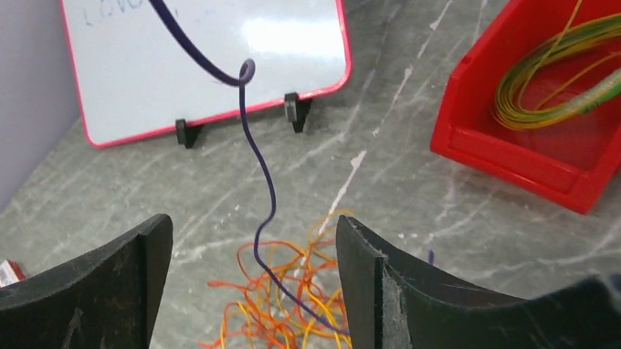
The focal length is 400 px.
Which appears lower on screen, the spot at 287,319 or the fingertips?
The spot at 287,319
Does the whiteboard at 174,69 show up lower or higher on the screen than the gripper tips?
Higher
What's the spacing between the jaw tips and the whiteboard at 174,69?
Approx. 15.5 in
